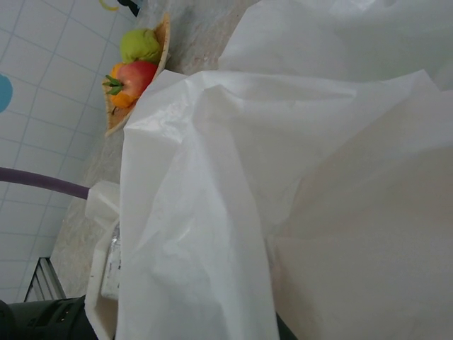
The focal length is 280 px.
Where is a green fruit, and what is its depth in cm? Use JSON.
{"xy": [139, 45], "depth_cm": 42.9}
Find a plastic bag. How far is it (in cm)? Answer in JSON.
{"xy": [330, 171], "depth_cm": 21.0}
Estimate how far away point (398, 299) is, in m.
0.172
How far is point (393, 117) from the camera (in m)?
0.200
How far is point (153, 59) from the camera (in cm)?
45.1
